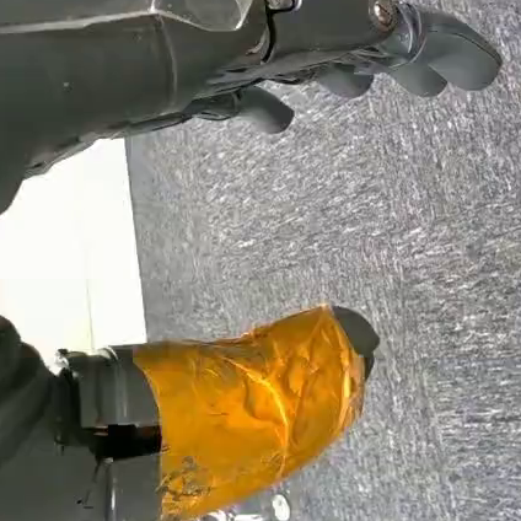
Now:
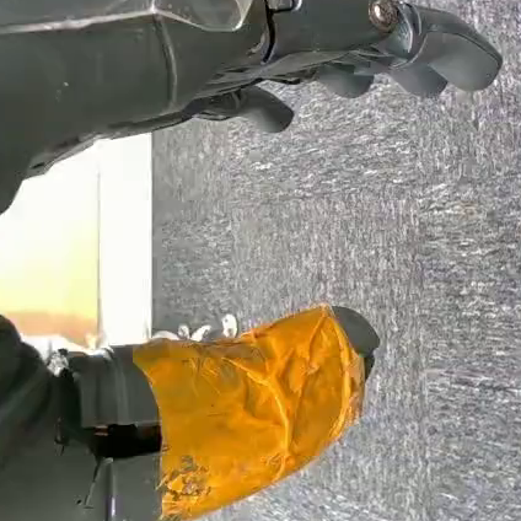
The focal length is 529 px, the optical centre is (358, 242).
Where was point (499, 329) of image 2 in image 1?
[499, 359]
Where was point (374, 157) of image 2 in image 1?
[350, 215]
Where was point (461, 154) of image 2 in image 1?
[430, 196]
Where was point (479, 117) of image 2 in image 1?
[441, 158]
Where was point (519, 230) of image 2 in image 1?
[498, 257]
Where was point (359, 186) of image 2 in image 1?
[340, 245]
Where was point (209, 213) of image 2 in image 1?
[200, 299]
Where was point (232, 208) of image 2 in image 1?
[222, 290]
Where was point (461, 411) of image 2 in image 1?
[478, 450]
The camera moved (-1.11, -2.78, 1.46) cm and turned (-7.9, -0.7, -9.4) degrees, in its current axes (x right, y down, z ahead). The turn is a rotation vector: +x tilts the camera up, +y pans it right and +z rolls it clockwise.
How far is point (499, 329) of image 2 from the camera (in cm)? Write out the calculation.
Same point in image 1: (499, 359)
Lens distortion: small
Without the rotation = (499, 359) rotated by (7.9, 0.7, 9.4) degrees = (488, 306)
Disparity in y = 306 − 329 = -23 px
Pixels from centre = 306 − 242 = 64 px
Depth = (focal length × move down − pixels from centre × move ahead) ÷ disparity = (529 × (-2.78) − 64 × 1.46) ÷ (-23) = (-1470.62 − 93.44) ÷ (-23) = -1564.06 ÷ (-23) = 68.0 cm
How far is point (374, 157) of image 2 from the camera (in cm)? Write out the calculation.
Same point in image 1: (350, 215)
Lens distortion: small
Without the rotation = (350, 215) rotated by (7.9, 0.7, 9.4) degrees = (367, 141)
Disparity in y = 141 − 157 = -16 px
Pixels from centre = 141 − 242 = -101 px
Depth = (focal length × move down − pixels from centre × move ahead) ÷ disparity = (529 × (-2.78) − (-101) × 1.46) ÷ (-16) = (-1470.62 − (-147.46)) ÷ (-16) = -1323.16 ÷ (-16) = 82.7 cm
